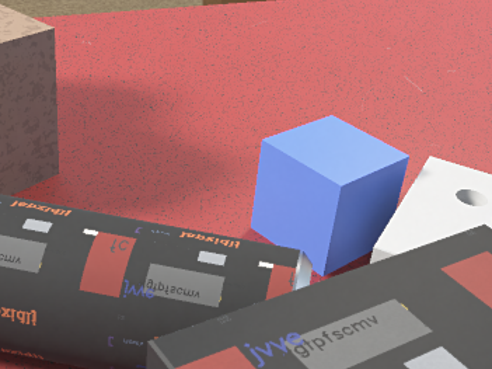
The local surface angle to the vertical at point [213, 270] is 70 deg.
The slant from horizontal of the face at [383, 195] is 90 deg.
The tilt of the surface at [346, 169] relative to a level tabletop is 0 deg.
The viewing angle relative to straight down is 59 deg.
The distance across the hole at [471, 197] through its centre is 14 mm.
